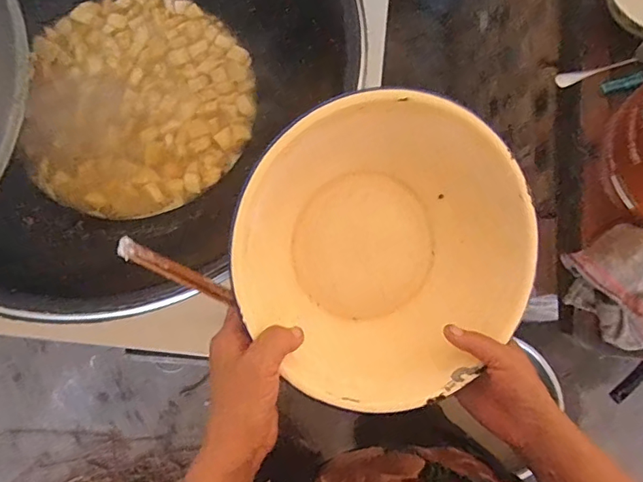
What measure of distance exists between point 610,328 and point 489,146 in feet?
1.22

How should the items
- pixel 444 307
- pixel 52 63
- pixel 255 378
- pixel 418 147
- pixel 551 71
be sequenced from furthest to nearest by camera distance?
1. pixel 551 71
2. pixel 52 63
3. pixel 444 307
4. pixel 418 147
5. pixel 255 378

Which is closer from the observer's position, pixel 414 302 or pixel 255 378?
pixel 255 378

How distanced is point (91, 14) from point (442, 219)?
617mm

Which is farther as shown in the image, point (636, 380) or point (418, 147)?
point (636, 380)

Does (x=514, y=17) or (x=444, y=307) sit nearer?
(x=444, y=307)

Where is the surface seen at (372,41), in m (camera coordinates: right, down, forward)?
(0.061, -0.241, 0.594)

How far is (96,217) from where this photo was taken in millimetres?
671

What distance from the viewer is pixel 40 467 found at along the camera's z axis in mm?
1116

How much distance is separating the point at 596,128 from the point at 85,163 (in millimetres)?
696

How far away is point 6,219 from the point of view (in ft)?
2.02

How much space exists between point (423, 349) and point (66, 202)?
0.51 metres

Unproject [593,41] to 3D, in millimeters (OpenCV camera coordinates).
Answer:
(404, -297, 731)

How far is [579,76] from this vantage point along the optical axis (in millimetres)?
664

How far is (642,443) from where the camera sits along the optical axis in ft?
4.43

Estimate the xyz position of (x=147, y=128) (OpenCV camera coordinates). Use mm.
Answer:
(-250, -162, 704)

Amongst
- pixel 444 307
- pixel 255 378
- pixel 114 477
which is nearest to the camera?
pixel 255 378

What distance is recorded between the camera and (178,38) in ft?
2.39

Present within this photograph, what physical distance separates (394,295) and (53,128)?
0.54m

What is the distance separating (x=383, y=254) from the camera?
0.47 metres

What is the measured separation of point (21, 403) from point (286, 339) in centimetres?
107.7

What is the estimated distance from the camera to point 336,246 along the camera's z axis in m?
0.45

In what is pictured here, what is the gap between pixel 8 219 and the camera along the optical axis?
0.62 meters
